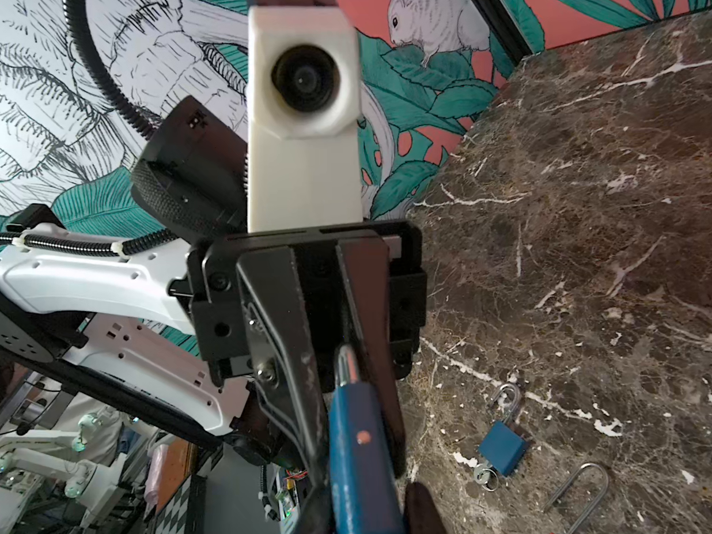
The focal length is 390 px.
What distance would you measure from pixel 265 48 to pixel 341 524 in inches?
4.72

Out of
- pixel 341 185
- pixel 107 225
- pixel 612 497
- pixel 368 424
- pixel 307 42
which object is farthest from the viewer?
pixel 107 225

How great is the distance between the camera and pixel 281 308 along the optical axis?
126 millimetres

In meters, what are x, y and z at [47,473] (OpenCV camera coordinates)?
(-0.908, 0.571, 1.137)

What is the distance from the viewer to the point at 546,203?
500mm

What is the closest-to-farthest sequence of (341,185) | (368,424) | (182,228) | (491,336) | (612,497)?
(368,424), (341,185), (182,228), (612,497), (491,336)

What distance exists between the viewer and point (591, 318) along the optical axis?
1.194 feet

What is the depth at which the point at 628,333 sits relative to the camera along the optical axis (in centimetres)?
33.1

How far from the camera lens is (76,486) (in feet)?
3.73

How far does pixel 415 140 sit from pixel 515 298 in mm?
466

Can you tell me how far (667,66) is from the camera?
0.47 m

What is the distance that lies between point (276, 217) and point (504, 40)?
2.721ft

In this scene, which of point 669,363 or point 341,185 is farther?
point 669,363

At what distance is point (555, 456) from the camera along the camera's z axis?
1.046ft

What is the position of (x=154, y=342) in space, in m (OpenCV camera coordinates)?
(-0.227, 0.081, 0.440)

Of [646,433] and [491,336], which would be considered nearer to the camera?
[646,433]

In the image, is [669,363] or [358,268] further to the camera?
[669,363]

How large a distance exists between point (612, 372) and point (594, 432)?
0.167ft

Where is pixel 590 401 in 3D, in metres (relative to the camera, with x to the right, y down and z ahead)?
(0.200, 0.108, 0.323)

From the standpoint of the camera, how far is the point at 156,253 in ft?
1.04

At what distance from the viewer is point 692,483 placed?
0.25m

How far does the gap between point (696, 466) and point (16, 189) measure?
35.96 inches

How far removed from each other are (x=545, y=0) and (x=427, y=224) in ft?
1.36
